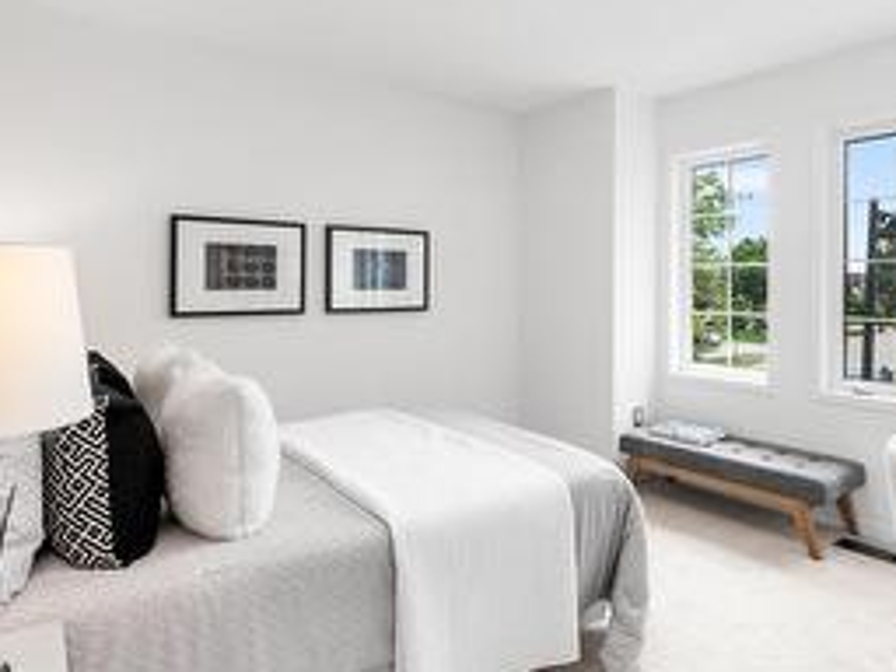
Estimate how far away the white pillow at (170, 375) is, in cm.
218.8
